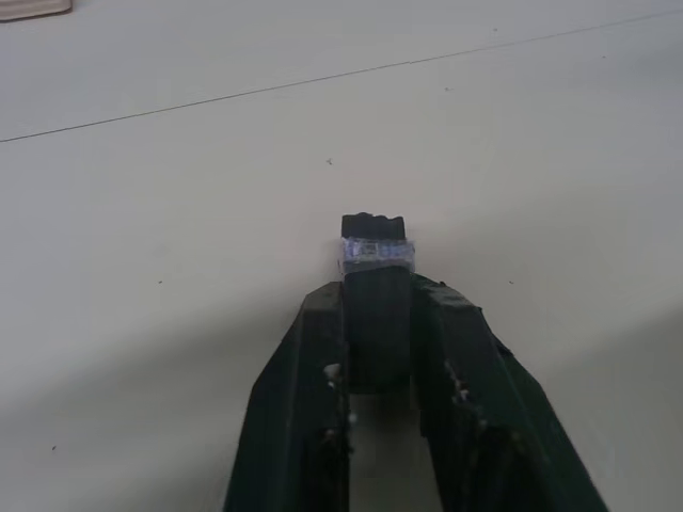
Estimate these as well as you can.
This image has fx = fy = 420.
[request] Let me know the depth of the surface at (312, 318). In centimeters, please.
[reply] about 7.6 cm
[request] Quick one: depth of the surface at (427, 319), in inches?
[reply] about 3.1 in
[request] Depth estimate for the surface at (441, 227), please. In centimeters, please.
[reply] about 12.3 cm
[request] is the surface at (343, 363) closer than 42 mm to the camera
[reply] no
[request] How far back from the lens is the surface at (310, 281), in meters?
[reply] about 0.112 m
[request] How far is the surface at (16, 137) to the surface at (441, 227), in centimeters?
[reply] about 14.8 cm
